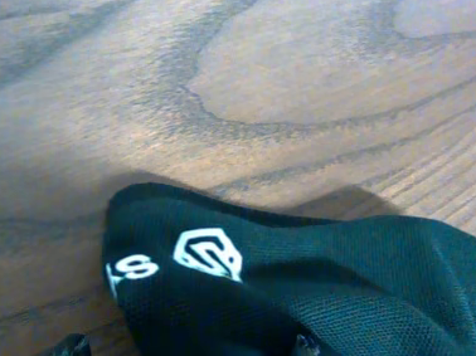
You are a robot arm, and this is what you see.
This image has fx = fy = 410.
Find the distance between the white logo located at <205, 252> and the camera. About 10.4 cm from the camera.
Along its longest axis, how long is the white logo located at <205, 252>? I'd put the white logo located at <205, 252> at 1.8 cm.
